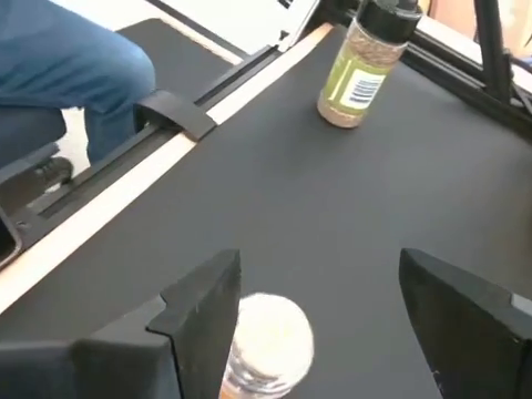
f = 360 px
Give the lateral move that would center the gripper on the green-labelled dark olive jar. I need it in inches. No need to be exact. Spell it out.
two inches to the right

